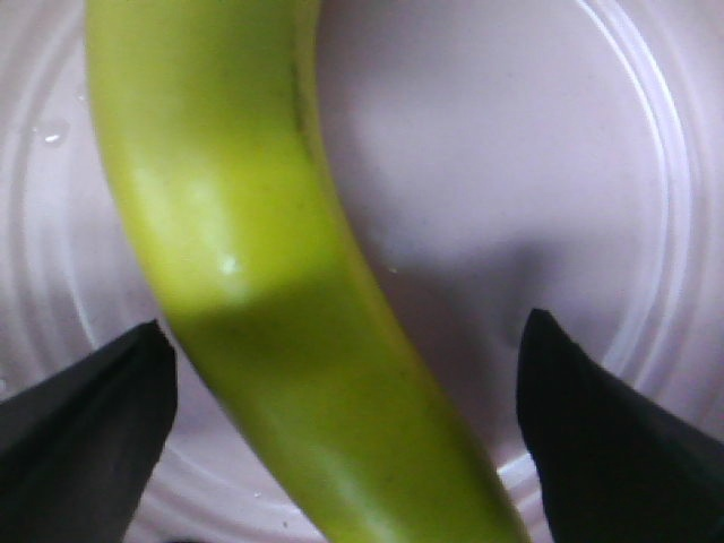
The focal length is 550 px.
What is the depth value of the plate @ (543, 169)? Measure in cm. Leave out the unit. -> 13.4
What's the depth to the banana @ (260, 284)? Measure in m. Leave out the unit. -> 0.090
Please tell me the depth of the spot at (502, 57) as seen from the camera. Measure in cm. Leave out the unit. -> 13.0
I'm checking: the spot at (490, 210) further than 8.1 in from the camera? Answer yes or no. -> No
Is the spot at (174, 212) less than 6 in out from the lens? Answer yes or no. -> Yes
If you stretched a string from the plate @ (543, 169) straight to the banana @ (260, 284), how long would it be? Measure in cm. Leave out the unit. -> 7.9
